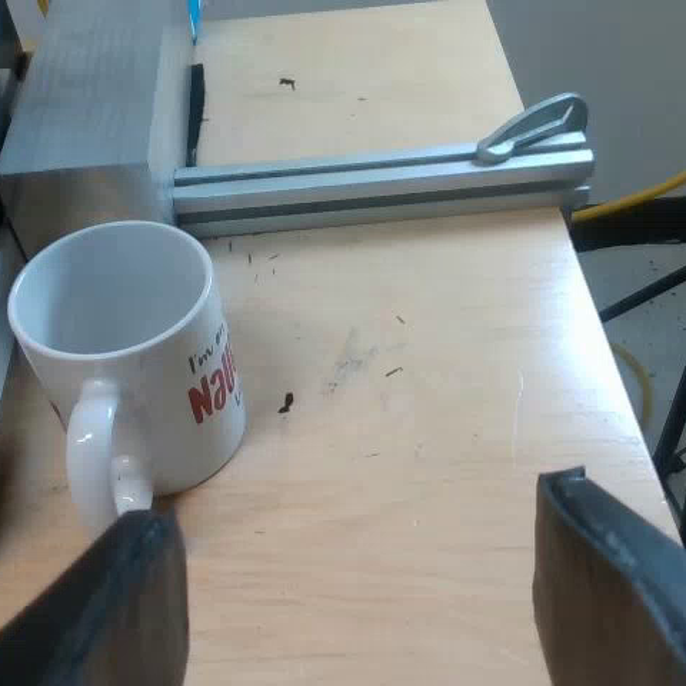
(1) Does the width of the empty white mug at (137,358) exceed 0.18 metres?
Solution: no
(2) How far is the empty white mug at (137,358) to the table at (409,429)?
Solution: around 0.142 metres
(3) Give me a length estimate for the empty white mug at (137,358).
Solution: around 0.121 metres
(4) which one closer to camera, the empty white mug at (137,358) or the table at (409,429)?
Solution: the empty white mug
